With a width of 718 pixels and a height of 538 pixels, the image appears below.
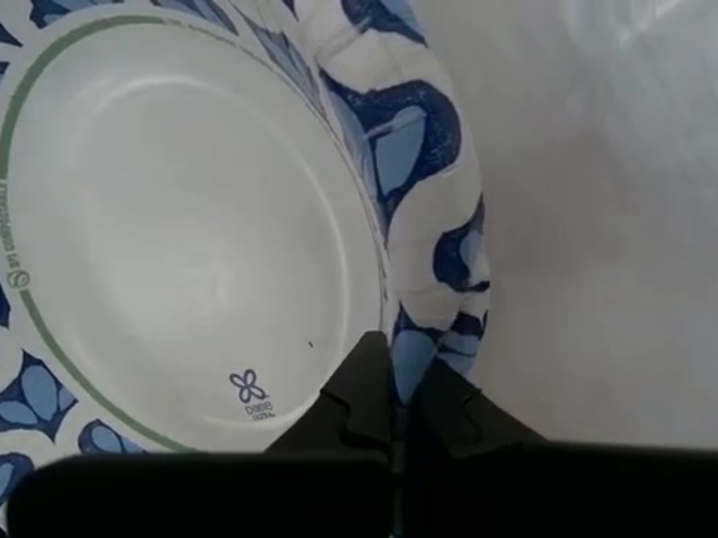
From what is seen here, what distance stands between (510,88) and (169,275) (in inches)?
4.58

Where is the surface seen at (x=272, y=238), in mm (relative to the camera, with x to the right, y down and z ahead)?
(-26, -9, 144)

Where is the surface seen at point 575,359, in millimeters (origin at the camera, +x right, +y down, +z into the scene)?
(61, 26, 141)

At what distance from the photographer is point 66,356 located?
161mm

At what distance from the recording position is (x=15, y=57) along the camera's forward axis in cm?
14.1

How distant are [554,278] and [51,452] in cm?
16.2

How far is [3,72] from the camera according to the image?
14.3cm

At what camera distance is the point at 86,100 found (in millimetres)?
147

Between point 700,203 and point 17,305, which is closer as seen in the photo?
point 700,203

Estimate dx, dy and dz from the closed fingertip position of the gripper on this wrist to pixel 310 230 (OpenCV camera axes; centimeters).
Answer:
(-1.9, -3.1, 3.0)

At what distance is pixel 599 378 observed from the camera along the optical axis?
14.0 centimetres

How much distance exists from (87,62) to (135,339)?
0.291 ft

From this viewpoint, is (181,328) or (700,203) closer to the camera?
(700,203)

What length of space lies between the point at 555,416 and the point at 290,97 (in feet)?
0.39

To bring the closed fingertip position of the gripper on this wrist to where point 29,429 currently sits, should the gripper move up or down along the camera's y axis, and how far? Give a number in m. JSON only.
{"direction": "down", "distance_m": 0.032}

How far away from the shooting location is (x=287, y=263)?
0.474 ft

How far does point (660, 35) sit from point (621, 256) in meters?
0.05

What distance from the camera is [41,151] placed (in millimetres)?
154

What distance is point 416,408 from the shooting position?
73mm

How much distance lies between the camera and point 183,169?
14.5 cm

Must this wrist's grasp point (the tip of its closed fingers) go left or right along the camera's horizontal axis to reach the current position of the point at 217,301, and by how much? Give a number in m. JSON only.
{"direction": "left", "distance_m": 0.051}

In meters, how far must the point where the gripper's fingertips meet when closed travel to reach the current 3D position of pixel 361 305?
0.03

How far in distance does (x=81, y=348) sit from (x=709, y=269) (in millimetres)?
187

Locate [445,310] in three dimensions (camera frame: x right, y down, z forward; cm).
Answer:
(1.4, 0.7, 8.2)
